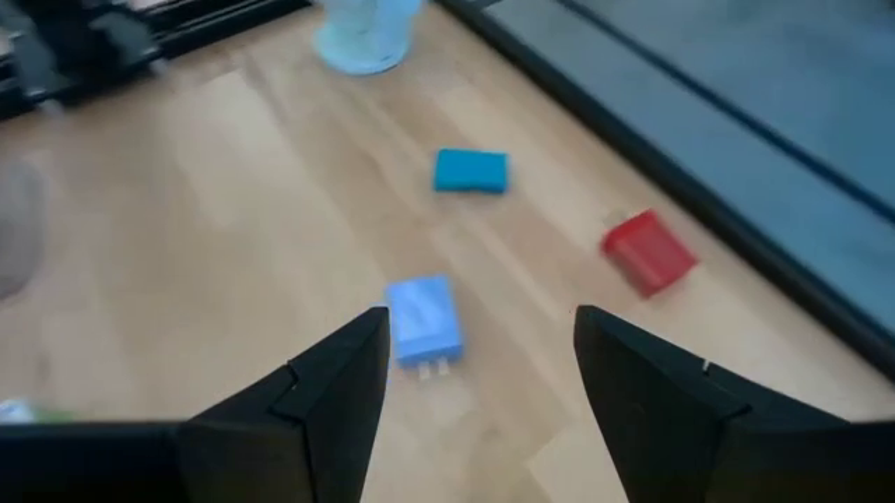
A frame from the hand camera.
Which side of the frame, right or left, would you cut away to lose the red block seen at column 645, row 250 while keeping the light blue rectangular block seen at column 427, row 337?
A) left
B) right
B)

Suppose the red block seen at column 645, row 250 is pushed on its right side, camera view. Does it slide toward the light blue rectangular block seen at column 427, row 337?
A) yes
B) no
A)

